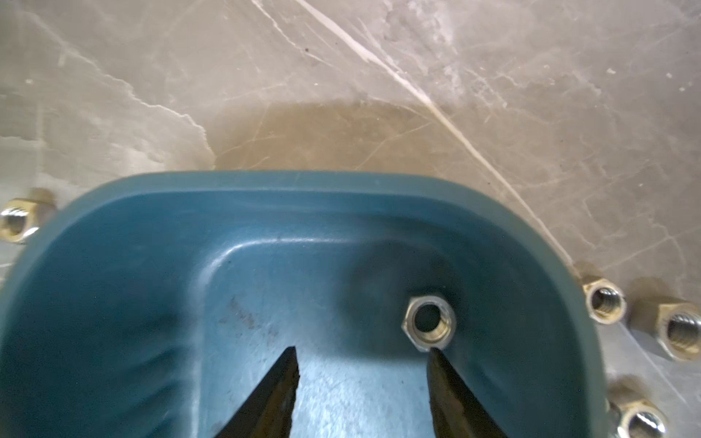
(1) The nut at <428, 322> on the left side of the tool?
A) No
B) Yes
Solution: A)
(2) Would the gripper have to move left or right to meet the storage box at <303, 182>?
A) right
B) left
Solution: B)
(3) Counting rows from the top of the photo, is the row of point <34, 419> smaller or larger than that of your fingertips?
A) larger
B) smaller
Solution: A)
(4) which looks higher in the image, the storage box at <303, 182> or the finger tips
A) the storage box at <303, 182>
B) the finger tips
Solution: A)
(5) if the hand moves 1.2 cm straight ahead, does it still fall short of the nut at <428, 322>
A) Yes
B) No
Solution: A)
